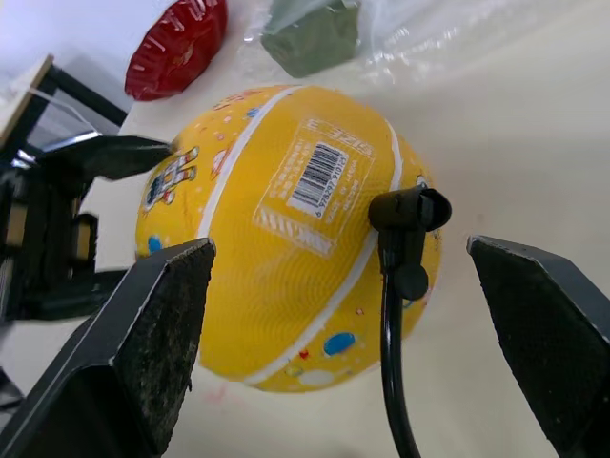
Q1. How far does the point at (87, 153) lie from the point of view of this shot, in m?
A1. 0.193 meters.

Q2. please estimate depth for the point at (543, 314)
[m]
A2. 0.071 meters.

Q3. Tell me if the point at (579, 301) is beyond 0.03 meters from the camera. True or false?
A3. True.

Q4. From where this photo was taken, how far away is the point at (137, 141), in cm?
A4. 19.3 centimeters.

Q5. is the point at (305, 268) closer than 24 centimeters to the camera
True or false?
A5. True.

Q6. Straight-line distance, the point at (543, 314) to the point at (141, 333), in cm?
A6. 7.4 centimeters.

